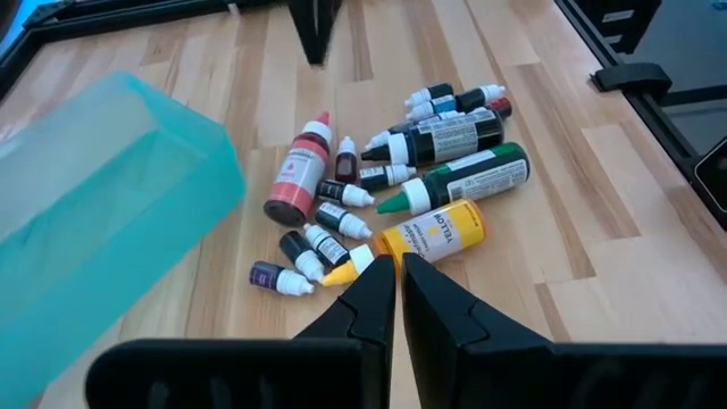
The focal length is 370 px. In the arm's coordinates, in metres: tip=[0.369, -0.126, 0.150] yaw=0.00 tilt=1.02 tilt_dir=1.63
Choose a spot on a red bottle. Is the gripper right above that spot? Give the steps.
Red bottle: at (286, 208)
Going straight down, the gripper lands at: (407, 389)
Gap right in the picture ≈ -0.085 m
Gap up in the picture ≈ 0.124 m
Picture right, in the arm's axes = (cos(yaw), sin(yaw)) = (cos(0.00), sin(0.00)) = (1.000, 0.000)
Picture up, in the arm's axes = (-sin(yaw), cos(yaw)) = (0.000, 1.000)
Move = gap right × picture right + gap up × picture up = -0.085 × (1.000, 0.000) + 0.124 × (0.000, 1.000) = (-0.085, 0.124) m
Goal = tip + move = (0.369, -0.126) + (-0.085, 0.124) = (0.284, -0.002) m
Distance to move = √((-0.085)² + 0.124²) = 0.150 m
Lined up (within 0.02 m)? 0.150 ≥ 0.02, so no
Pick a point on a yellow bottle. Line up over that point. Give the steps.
Yellow bottle: at (448, 228)
Going straight down, the gripper lands at: (407, 389)
Gap right in the picture ≈ 0.035 m
Gap up in the picture ≈ 0.093 m
Picture right, in the arm's axes = (cos(yaw), sin(yaw)) = (cos(0.00), sin(0.00)) = (1.000, 0.000)
Picture up, in the arm's axes = (-sin(yaw), cos(yaw)) = (0.000, 1.000)
Move = gap right × picture right + gap up × picture up = 0.035 × (1.000, 0.000) + 0.093 × (0.000, 1.000) = (0.035, 0.093) m
Goal = tip + move = (0.369, -0.126) + (0.035, 0.093) = (0.404, -0.033) m
Distance to move = √(0.035² + 0.093²) = 0.099 m
Lined up before moving (within 0.02 m)? 0.099 ≥ 0.02, so no
